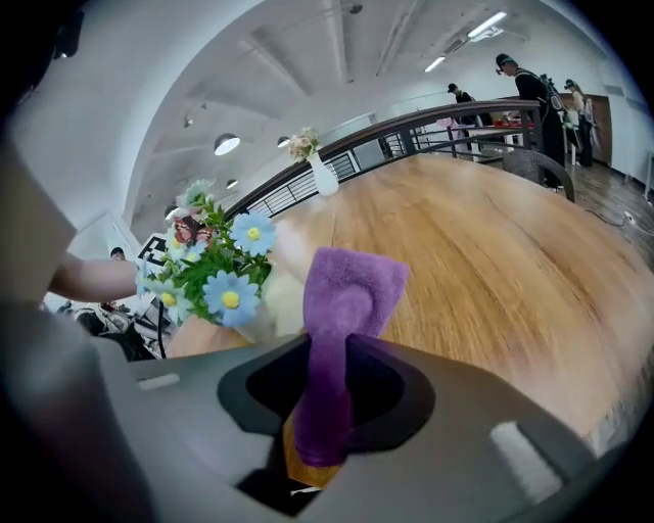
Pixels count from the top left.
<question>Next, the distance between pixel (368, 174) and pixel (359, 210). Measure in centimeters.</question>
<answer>47.7 centimeters</answer>
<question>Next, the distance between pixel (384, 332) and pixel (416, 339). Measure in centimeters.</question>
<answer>3.1 centimeters</answer>
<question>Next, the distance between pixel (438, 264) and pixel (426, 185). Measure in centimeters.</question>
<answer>28.6 centimeters</answer>
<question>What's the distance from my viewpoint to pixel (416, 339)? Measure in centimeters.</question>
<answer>11.8 centimeters or so.</answer>
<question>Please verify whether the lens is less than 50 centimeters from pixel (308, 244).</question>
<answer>yes</answer>
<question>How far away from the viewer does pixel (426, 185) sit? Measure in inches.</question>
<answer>13.3 inches, roughly.</answer>
